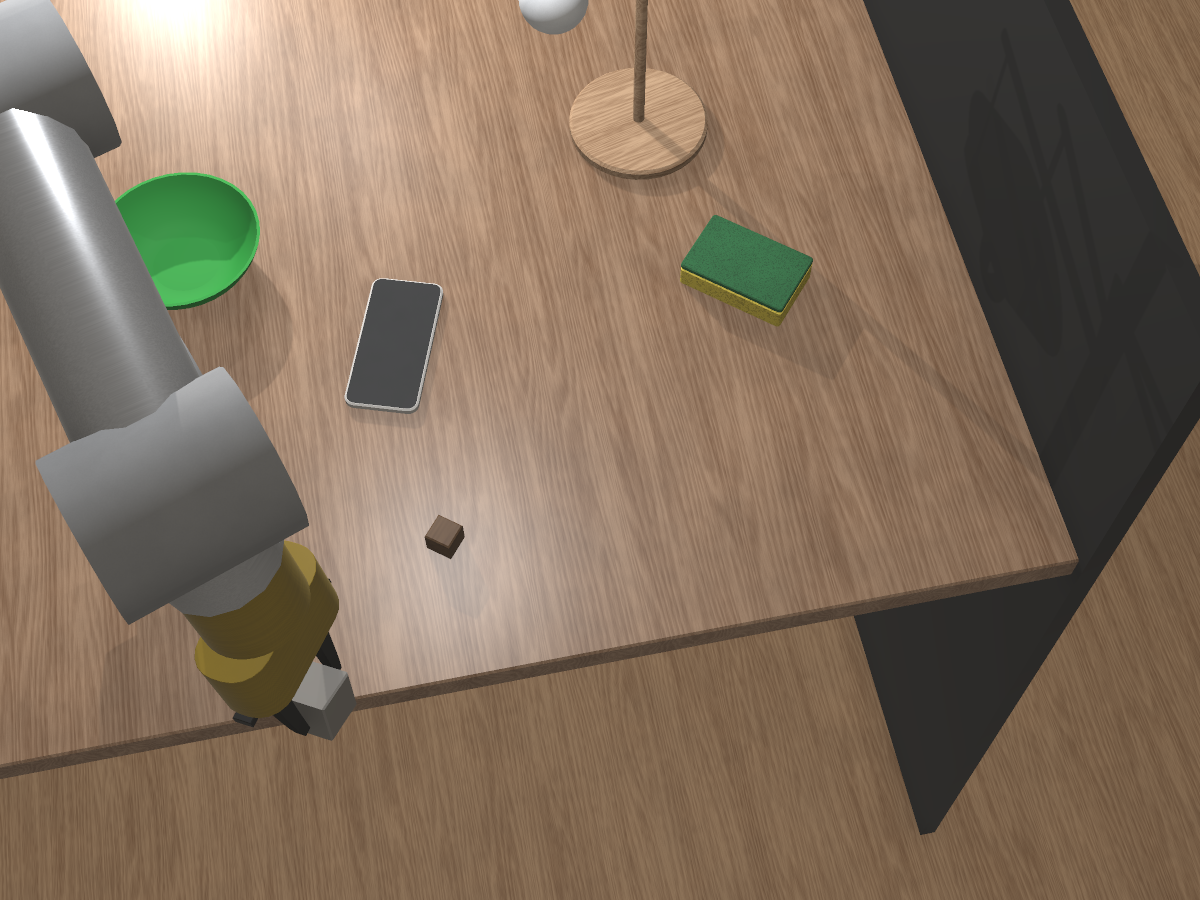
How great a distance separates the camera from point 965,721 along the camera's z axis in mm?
1834

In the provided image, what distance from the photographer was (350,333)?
5.010 feet

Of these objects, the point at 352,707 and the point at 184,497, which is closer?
the point at 184,497

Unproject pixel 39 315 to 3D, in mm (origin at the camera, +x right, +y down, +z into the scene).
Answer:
(-312, -75, 887)

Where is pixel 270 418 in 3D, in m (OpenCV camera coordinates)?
(-0.306, -0.029, 1.481)

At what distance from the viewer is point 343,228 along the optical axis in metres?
1.588

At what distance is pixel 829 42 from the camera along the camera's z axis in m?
1.707

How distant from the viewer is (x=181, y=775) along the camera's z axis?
2.176 m

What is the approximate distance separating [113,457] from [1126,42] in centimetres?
241.7

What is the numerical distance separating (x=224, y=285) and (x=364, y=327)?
14.6 cm

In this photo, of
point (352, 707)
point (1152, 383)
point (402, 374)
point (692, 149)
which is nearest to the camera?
point (352, 707)

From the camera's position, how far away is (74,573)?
1.405 meters

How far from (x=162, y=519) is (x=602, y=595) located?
0.606 meters

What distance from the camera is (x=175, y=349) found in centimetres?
89.9

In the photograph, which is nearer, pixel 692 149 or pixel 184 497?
pixel 184 497

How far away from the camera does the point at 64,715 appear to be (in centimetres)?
134.1

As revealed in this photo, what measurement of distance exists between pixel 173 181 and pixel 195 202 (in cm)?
2.9

